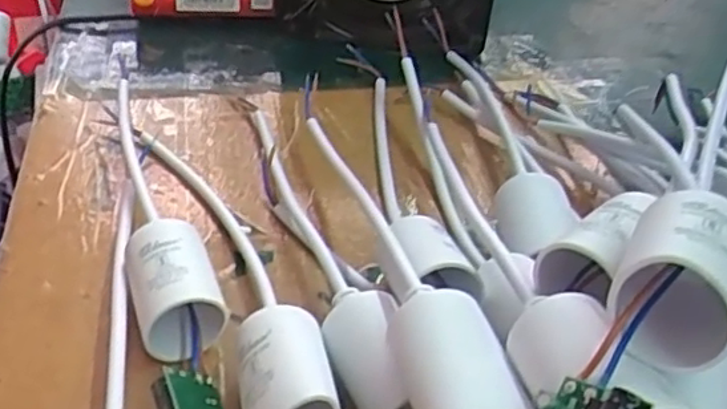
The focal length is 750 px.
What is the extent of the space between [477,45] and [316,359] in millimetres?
265

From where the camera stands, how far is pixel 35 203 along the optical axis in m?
0.307

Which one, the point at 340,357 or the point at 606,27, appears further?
the point at 606,27

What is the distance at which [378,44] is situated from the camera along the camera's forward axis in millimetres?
437

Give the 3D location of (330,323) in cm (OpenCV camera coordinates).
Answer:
(-1.1, 3.8, 23.9)

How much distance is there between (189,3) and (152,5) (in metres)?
0.022

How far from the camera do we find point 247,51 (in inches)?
16.99

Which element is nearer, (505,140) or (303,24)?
(505,140)

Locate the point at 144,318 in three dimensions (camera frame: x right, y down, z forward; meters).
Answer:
(-0.071, 0.037, 0.240)

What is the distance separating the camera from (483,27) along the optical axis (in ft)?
1.380

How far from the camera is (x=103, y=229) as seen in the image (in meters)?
0.298

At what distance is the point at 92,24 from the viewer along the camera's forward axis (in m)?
0.432

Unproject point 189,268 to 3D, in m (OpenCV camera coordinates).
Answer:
(-0.057, 0.021, 0.245)

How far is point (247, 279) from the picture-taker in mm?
281

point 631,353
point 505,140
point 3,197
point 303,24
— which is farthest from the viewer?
point 3,197

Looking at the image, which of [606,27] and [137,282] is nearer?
[137,282]

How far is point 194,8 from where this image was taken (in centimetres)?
43.6

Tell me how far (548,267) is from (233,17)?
289mm

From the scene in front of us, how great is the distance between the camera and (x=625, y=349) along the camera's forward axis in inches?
6.75

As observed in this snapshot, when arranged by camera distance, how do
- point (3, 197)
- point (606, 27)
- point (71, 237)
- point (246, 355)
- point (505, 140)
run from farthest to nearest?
1. point (3, 197)
2. point (606, 27)
3. point (505, 140)
4. point (71, 237)
5. point (246, 355)

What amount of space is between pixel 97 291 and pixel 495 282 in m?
0.139

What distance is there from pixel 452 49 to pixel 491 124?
6.8cm

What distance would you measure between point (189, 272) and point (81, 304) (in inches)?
1.94
